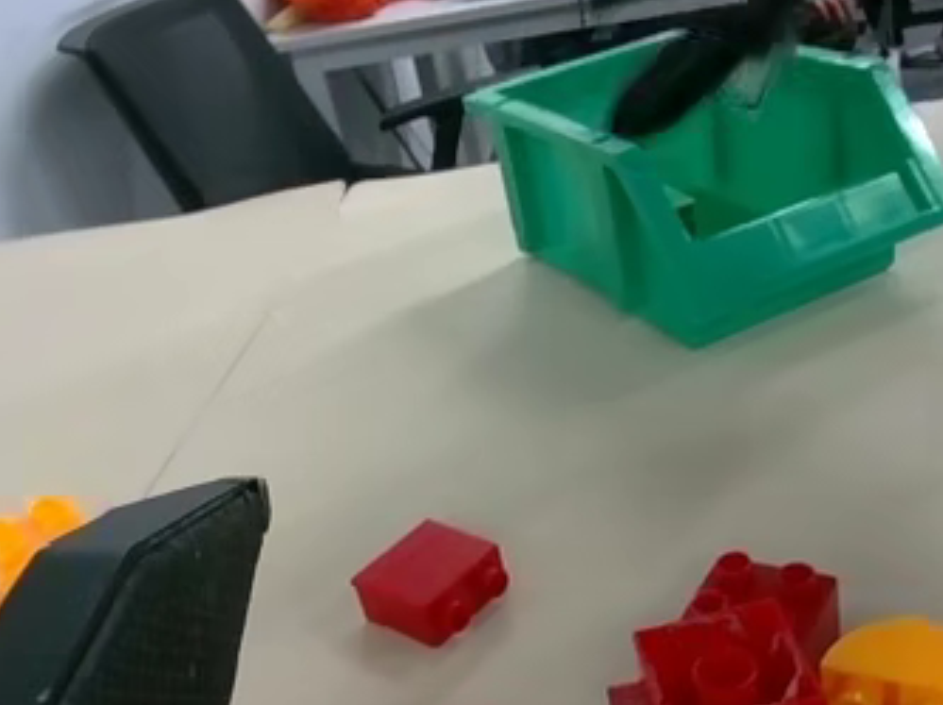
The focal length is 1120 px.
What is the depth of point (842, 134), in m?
0.489
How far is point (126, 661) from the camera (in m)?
0.069
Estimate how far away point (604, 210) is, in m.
0.447
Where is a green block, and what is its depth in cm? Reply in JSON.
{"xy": [814, 222], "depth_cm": 42.9}
